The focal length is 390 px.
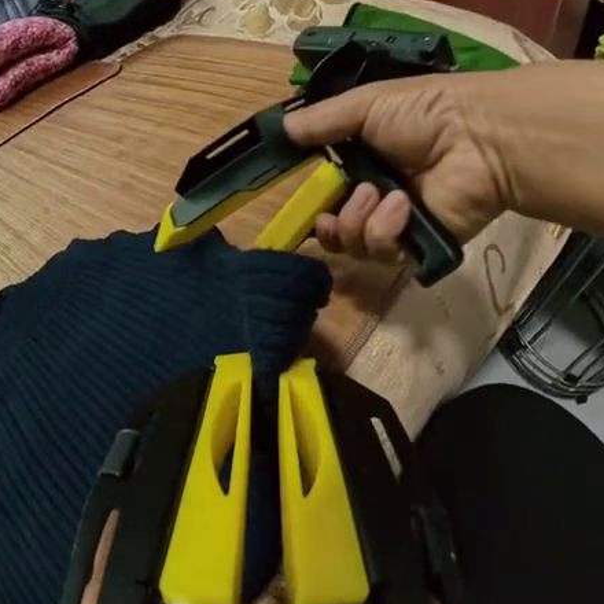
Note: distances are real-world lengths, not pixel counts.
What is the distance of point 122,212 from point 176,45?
0.666 meters

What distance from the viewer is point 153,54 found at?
2.738ft

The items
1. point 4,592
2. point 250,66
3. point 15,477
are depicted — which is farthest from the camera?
point 250,66

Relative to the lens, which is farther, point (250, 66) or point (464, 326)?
point (250, 66)

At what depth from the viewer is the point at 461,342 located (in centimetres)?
39.0

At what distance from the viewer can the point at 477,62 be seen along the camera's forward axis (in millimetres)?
596

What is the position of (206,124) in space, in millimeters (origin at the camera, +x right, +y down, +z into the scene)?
(-148, -294, 595)

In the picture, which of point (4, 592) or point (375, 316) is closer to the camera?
point (4, 592)

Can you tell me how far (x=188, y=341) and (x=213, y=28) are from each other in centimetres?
96.9

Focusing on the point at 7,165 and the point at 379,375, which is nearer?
the point at 379,375

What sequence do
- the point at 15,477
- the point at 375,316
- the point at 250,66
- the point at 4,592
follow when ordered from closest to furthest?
the point at 4,592 < the point at 15,477 < the point at 375,316 < the point at 250,66

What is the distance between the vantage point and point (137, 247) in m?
0.390

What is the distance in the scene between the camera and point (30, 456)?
0.256 meters

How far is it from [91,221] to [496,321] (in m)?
0.531

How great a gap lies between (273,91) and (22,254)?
49.9 centimetres

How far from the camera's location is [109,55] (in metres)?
0.868

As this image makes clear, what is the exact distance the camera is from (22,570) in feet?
0.647

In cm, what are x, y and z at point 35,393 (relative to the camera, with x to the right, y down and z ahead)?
(-24.3, 7.6, 29.3)

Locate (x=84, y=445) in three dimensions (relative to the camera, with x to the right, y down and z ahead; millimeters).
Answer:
(-174, 111, 264)

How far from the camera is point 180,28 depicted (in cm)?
92.5

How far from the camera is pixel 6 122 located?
2.277ft

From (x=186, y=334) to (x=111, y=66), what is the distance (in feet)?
2.876

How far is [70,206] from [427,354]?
1.650 feet
